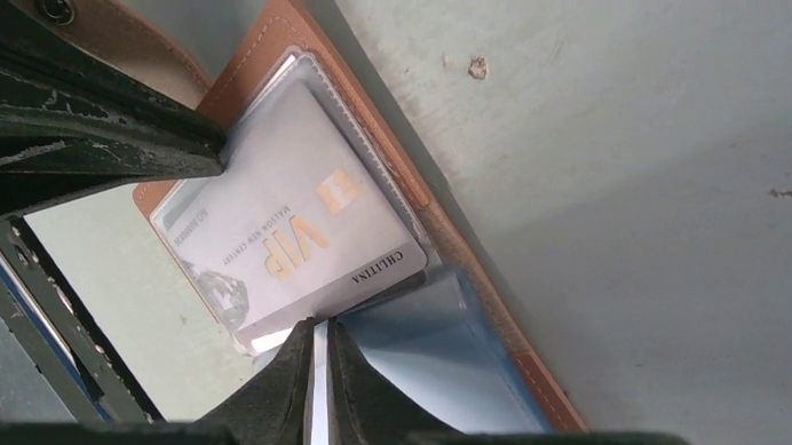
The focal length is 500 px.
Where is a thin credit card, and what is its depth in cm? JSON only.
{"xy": [285, 233], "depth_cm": 13.9}
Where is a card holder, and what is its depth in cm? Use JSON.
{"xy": [285, 29], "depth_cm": 11.4}
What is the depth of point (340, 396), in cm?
8.9
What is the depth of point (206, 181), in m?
0.147
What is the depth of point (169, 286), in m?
0.210
